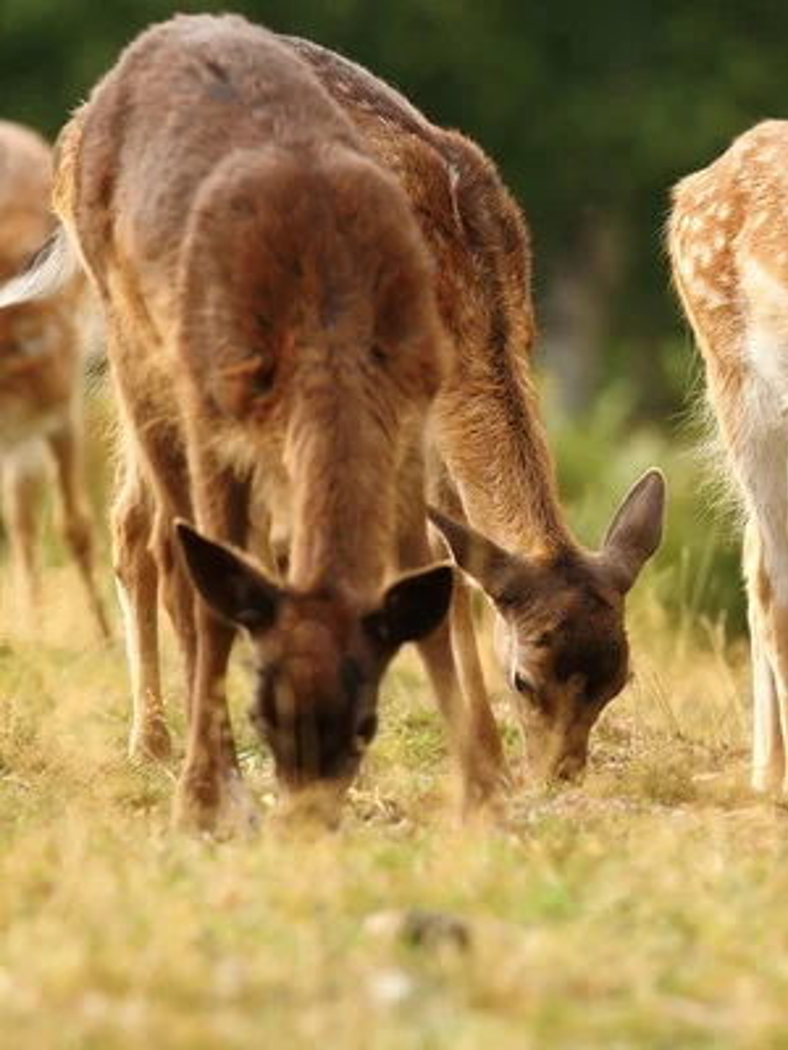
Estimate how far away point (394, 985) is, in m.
10.703
